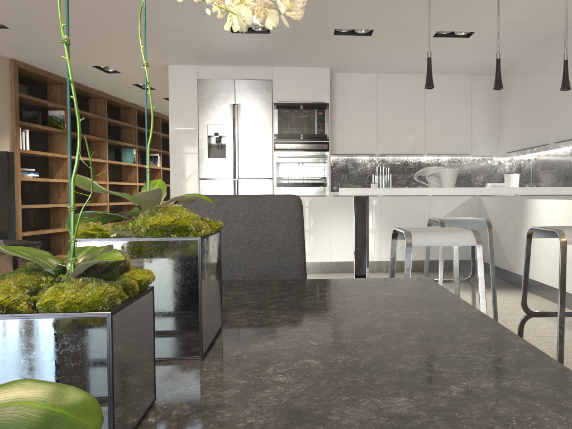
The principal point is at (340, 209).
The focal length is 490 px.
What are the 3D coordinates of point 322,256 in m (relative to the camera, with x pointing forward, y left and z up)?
(5.98, 0.21, -0.57)

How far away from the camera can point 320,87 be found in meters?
5.92

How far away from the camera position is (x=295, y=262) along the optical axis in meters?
1.42

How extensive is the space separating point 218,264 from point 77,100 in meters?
7.54

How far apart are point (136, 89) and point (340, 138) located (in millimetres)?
3197

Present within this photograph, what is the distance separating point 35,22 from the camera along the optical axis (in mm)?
4333

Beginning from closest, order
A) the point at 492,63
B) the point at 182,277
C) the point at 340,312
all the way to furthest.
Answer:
the point at 182,277, the point at 340,312, the point at 492,63

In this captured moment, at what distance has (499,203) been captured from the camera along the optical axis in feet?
17.9

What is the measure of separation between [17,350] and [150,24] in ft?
15.2

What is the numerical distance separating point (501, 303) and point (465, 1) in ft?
8.37

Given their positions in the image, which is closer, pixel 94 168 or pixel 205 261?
pixel 205 261

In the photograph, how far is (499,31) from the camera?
4.64 meters

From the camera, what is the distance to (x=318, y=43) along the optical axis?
499 centimetres

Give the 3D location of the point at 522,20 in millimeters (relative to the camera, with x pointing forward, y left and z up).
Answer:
(4358, -1620, 1673)

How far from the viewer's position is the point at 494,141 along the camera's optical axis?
250 inches

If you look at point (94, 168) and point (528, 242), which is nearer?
point (528, 242)

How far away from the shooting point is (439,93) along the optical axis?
629 cm

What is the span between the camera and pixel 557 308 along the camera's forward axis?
4129mm

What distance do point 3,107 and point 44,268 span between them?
20.2 ft

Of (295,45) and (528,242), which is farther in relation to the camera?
(295,45)

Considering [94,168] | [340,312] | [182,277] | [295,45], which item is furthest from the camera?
[94,168]

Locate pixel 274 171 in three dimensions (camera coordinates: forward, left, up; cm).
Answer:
(591, 79, 46)

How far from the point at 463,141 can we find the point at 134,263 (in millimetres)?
6096
